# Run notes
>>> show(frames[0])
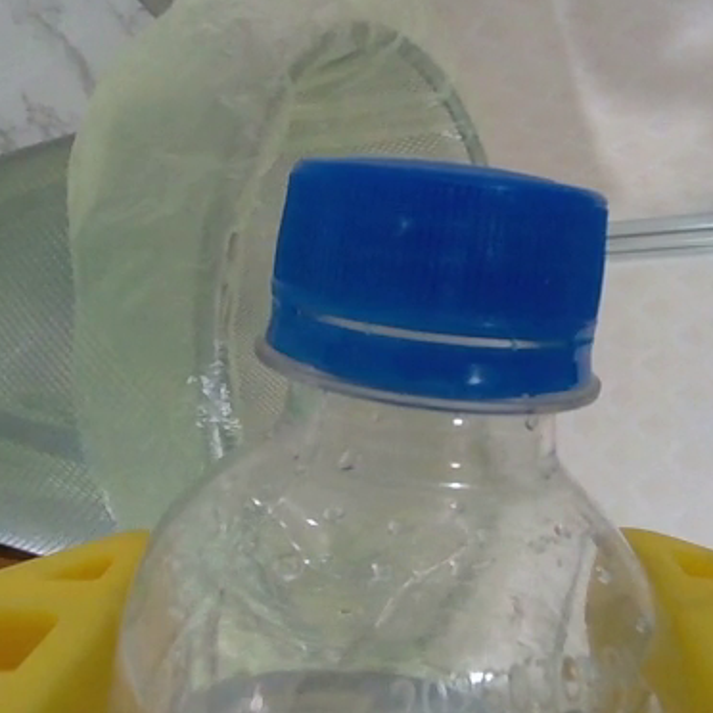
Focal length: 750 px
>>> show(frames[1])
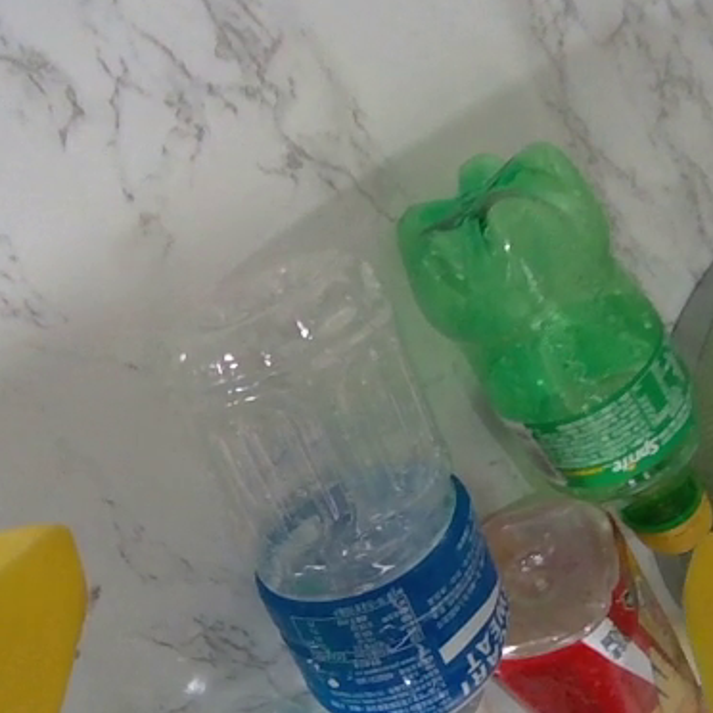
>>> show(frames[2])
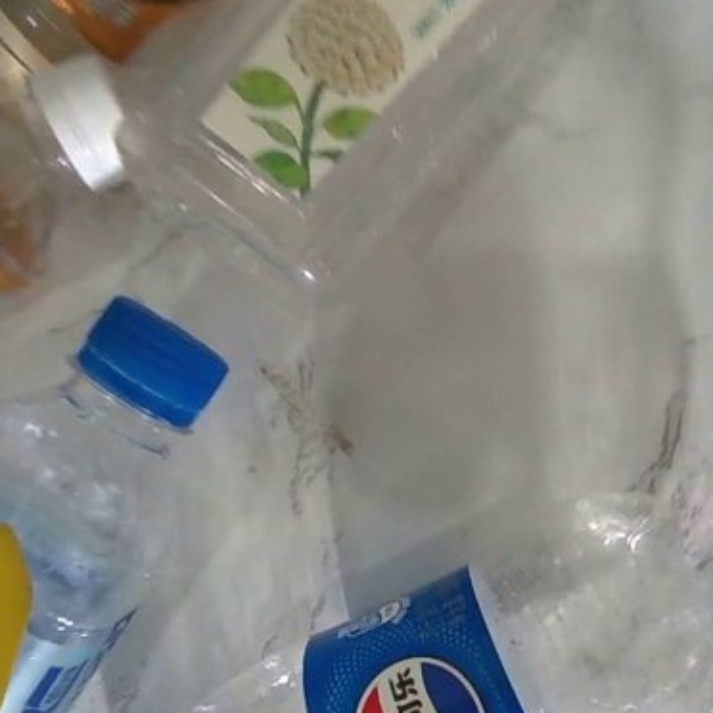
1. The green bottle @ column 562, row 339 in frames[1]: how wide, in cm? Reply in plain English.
Something like 5.7 cm.
